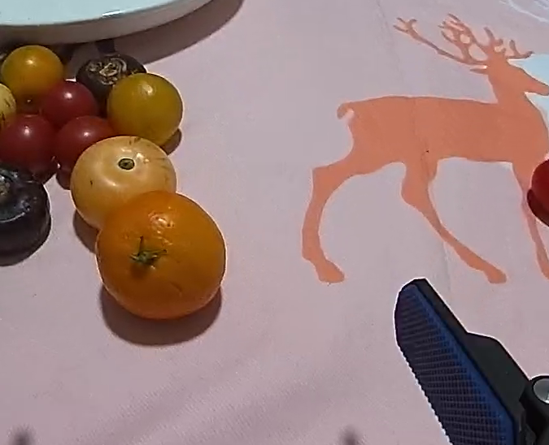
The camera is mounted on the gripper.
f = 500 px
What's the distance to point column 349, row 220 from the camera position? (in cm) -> 22.3 centimeters.
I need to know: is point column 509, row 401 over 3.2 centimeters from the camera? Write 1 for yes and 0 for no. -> 1
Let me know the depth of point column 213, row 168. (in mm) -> 237 millimeters.
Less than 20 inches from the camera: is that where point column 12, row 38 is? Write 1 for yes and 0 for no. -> 1
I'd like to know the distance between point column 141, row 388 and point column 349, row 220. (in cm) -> 11.5 centimeters.
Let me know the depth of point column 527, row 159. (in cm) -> 26.0 centimeters.
